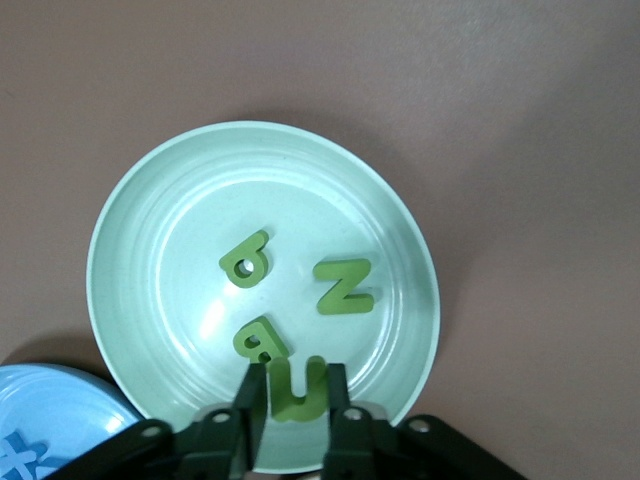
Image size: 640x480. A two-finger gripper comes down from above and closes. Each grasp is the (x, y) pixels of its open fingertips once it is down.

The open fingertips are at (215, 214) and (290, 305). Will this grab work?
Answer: Yes

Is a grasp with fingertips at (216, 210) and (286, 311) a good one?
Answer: Yes

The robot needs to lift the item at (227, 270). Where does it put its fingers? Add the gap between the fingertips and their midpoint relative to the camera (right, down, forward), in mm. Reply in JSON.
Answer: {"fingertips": [[228, 228], [275, 293]], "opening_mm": 46, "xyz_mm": [-41, 11, 224]}

